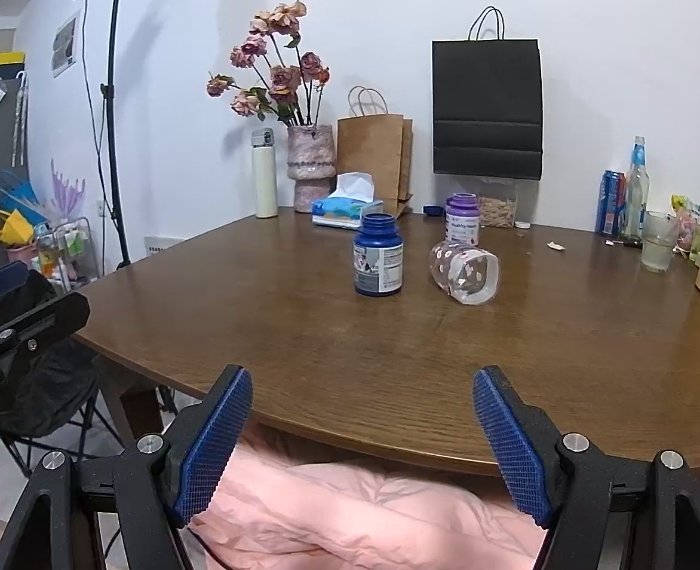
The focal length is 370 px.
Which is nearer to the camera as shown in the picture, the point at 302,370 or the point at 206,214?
the point at 302,370

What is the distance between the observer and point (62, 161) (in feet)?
5.174

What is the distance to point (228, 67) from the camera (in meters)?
1.021

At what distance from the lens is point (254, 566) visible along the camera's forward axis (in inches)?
8.96

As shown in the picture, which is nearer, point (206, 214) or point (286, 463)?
point (286, 463)

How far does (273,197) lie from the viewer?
36.91 inches

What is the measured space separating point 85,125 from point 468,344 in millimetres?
2011

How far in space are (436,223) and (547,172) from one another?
1.073ft

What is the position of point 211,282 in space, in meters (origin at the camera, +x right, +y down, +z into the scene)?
(-0.210, -0.003, 0.531)

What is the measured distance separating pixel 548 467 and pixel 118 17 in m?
1.977

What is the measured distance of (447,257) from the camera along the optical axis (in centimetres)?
44.5

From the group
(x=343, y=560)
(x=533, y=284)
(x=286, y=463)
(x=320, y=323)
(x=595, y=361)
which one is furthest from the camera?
(x=533, y=284)

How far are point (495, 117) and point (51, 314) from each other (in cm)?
81.7

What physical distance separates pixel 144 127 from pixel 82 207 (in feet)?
2.477

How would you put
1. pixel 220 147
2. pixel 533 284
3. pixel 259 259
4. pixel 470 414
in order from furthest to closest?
1. pixel 220 147
2. pixel 259 259
3. pixel 533 284
4. pixel 470 414

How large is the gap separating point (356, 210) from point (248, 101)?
0.409m

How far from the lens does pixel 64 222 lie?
1.630 m

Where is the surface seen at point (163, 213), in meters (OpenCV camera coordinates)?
(-0.771, -0.288, 1.361)

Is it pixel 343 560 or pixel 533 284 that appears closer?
pixel 343 560

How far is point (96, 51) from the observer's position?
1213 mm

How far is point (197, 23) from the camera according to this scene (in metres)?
0.994

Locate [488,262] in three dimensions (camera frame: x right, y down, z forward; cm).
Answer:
(16.9, -2.6, 42.6)

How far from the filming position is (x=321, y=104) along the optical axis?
95.7 centimetres
